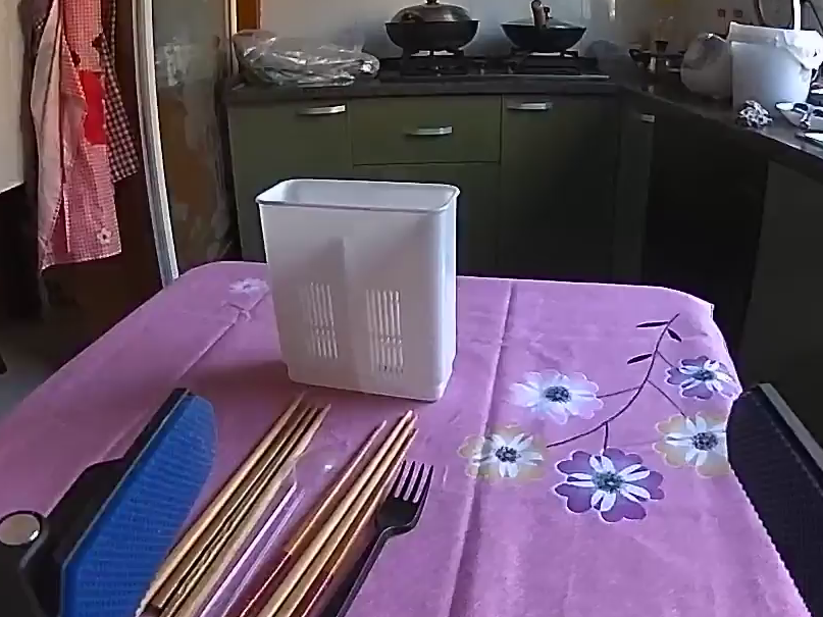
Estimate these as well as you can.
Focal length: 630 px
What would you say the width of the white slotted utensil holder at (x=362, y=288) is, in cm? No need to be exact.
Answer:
14 cm
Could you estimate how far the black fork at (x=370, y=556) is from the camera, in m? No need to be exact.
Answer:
0.32 m
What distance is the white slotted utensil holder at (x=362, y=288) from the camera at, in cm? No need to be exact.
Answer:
45 cm
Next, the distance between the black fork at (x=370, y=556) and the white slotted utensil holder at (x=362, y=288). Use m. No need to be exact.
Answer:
0.19 m
